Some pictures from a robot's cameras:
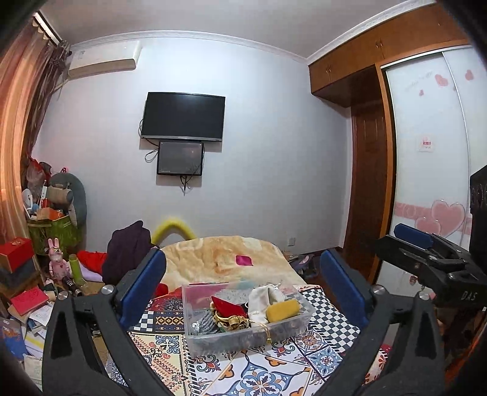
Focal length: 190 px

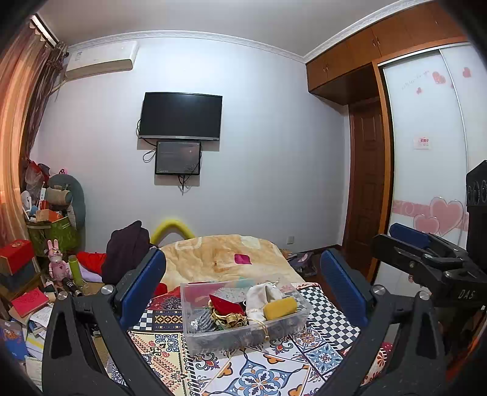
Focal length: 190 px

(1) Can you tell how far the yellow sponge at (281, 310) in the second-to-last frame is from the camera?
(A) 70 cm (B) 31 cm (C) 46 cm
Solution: B
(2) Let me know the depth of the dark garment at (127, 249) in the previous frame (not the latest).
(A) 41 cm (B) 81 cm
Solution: B
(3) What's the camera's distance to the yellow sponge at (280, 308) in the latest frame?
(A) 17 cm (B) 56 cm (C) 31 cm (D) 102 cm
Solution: C
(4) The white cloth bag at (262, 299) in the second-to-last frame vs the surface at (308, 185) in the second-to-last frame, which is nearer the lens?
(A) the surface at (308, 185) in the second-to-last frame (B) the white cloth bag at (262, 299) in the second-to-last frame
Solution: B
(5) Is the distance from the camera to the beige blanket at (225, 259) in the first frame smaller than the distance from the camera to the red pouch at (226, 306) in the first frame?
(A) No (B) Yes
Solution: A
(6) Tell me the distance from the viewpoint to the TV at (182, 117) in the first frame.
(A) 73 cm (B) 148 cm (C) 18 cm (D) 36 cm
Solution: B
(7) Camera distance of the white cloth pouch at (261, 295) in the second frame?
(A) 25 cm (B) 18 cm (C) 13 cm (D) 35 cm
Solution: D
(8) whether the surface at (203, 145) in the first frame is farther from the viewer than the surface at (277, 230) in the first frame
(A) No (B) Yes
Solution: A
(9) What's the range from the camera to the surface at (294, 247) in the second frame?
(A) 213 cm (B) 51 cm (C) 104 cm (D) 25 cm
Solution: A
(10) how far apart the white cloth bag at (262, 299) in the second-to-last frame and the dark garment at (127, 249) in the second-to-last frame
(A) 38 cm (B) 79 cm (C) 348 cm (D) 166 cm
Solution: B
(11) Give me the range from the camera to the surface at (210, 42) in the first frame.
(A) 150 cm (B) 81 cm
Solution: A
